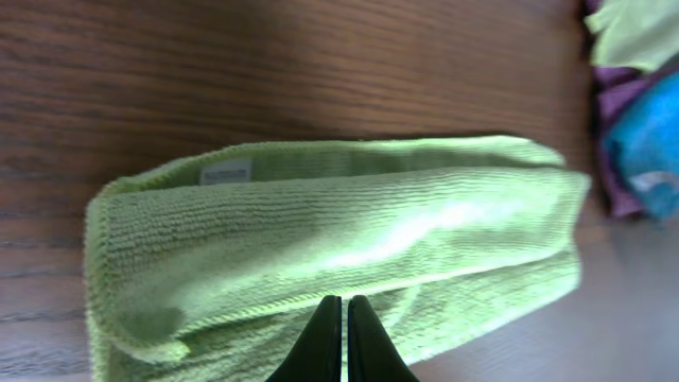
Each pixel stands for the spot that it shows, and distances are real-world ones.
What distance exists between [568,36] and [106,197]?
355mm

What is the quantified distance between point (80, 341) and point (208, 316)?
4.5 centimetres

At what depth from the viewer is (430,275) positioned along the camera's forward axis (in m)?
0.181

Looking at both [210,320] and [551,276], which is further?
[551,276]

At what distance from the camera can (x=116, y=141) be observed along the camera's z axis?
125 mm

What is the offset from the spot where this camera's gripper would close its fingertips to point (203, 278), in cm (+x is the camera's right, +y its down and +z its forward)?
(-4.6, -0.5, 2.0)

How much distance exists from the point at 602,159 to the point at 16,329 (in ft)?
1.315

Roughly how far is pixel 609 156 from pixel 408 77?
0.225 meters

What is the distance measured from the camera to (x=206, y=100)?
0.141m

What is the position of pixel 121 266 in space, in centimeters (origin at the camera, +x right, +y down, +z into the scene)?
(-6.5, 2.2, 10.0)

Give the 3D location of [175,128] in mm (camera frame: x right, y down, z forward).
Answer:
(-66, -25, 135)

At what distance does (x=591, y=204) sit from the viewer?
1.039 ft

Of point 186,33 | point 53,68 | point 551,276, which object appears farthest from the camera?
point 551,276

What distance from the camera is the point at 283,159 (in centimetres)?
15.3

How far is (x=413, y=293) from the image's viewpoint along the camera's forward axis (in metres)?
0.179

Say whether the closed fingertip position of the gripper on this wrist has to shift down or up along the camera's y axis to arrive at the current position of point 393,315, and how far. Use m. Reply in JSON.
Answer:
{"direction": "down", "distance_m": 0.028}

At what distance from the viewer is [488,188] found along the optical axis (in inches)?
7.72

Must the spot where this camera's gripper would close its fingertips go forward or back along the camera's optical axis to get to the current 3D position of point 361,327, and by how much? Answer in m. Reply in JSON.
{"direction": "back", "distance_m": 0.023}

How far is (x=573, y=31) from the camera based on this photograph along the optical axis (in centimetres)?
30.0

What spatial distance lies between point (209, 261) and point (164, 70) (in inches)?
3.03

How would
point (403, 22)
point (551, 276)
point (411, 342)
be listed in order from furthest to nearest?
point (551, 276) → point (403, 22) → point (411, 342)

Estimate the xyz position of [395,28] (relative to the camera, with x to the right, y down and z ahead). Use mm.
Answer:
(30, -93, 194)

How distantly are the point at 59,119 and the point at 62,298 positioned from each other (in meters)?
0.061

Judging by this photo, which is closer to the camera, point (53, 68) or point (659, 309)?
point (53, 68)

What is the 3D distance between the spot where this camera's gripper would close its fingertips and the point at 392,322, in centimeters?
8.4

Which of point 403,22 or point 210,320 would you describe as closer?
point 210,320

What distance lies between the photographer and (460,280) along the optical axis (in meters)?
0.196
